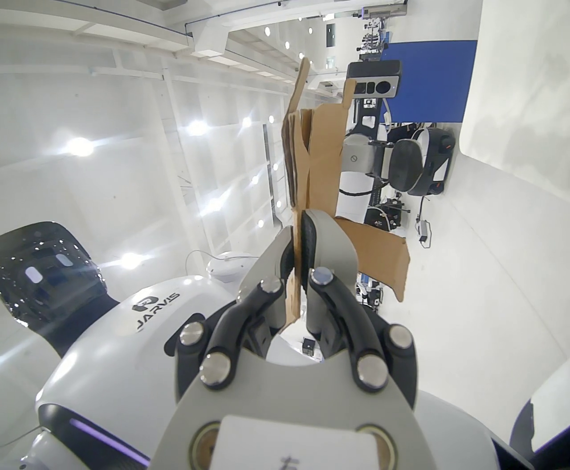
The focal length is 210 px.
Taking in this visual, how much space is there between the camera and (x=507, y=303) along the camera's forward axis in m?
1.28

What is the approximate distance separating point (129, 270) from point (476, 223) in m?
5.12

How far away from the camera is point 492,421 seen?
106.9cm

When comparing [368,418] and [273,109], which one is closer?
[368,418]

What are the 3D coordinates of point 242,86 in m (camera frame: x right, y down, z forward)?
(-1.371, -3.930, 5.816)

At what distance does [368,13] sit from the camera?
4.58 metres

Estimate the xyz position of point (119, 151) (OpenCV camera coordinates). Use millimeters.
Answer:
(-2978, -1307, 3505)

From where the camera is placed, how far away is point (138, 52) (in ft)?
11.45

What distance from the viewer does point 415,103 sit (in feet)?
3.98

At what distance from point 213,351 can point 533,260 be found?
172.9 centimetres

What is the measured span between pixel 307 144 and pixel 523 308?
1.71 meters

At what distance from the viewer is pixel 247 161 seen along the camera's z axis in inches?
247.51

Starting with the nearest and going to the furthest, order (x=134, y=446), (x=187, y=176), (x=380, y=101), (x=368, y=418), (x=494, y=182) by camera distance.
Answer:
(x=368, y=418) < (x=134, y=446) < (x=380, y=101) < (x=494, y=182) < (x=187, y=176)

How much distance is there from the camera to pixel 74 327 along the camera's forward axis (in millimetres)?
339

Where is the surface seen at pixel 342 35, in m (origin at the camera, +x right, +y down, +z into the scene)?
(1.388, -5.403, 5.838)

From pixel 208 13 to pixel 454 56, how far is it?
5.14 m

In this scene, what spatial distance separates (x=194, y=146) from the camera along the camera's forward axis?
4.80 metres

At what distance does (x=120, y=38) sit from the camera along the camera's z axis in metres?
3.16

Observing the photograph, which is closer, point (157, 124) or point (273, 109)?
point (157, 124)

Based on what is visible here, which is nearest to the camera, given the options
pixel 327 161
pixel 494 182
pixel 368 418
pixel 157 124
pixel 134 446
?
pixel 368 418

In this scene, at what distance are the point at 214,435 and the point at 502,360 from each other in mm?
1841

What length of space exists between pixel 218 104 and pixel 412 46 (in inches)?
209.63

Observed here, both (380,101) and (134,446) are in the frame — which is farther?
(380,101)
